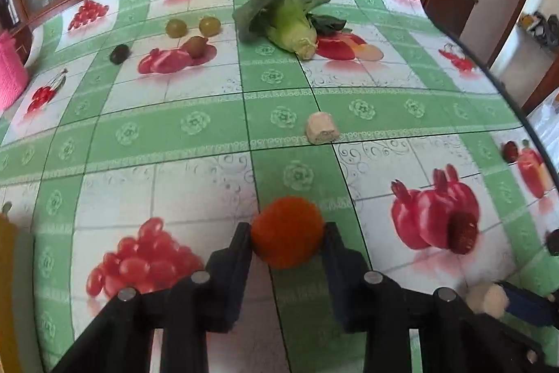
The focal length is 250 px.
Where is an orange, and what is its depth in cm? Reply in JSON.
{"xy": [288, 230], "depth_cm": 10.5}
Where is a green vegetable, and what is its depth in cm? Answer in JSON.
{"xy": [274, 13], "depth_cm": 21.8}
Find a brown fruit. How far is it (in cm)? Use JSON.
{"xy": [208, 25], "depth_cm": 24.2}
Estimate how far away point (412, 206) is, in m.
0.156
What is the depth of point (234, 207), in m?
0.147
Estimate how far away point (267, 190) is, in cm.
15.5
